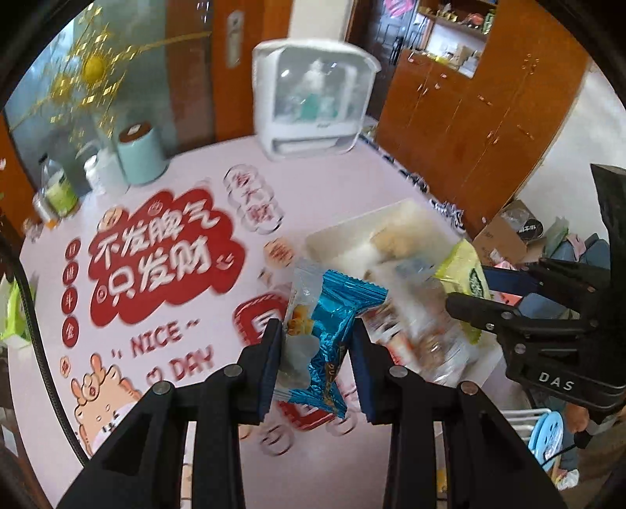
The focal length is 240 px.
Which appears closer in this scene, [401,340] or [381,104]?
[401,340]

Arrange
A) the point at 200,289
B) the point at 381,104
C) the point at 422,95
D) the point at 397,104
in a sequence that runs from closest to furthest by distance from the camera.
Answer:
the point at 200,289 < the point at 422,95 < the point at 397,104 < the point at 381,104

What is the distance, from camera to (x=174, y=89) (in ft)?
1.319

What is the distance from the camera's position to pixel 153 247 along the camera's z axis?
14.46 inches

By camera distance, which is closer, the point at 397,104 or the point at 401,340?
the point at 401,340

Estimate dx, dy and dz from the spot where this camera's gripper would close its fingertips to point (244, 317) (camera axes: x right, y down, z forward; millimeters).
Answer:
(-96, 40, 202)

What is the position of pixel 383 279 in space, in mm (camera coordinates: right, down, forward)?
(110, 22, 358)

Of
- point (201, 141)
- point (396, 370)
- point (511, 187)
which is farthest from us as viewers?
point (511, 187)

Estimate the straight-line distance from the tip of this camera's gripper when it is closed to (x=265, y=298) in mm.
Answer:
232

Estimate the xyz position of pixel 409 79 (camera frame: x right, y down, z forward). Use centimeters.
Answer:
(79.2, -150.4, 139.7)

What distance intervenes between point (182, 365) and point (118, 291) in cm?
18.1

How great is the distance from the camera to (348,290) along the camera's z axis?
0.358ft

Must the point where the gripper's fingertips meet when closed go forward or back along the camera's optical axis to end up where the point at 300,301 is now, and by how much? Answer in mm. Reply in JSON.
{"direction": "back", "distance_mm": 21}

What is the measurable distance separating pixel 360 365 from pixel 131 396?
13.71 inches

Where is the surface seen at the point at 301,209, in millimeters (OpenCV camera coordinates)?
(-20, -109, 459)

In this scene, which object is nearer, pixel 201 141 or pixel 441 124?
pixel 201 141

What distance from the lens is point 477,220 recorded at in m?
1.477

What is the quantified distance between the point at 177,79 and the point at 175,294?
20.19 inches

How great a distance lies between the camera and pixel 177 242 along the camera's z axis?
1.247 feet

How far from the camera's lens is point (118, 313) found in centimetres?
29.3

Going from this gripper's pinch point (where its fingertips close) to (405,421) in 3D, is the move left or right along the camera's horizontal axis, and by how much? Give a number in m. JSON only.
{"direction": "right", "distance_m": 0.025}

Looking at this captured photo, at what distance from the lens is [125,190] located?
1.406ft

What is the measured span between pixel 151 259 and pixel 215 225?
0.442 ft

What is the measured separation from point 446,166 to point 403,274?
1.677 m

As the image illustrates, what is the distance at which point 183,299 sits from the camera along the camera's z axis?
12.96 inches

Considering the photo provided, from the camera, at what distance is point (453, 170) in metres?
1.498

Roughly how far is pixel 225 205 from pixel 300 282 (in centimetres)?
38.4
